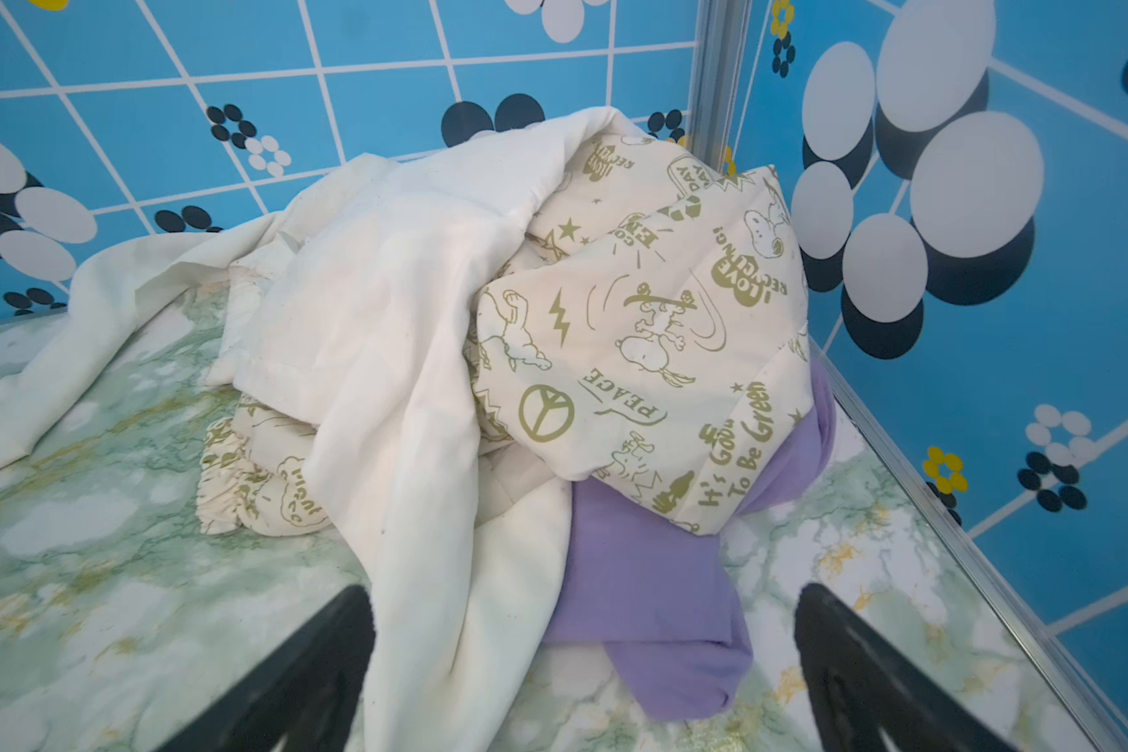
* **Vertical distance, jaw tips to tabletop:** 17.0 cm
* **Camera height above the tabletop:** 27.4 cm
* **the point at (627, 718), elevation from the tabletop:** 0.0 cm
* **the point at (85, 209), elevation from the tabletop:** 6.8 cm
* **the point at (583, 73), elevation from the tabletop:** 11.8 cm
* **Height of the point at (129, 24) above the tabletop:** 19.7 cm
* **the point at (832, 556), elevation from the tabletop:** 0.0 cm
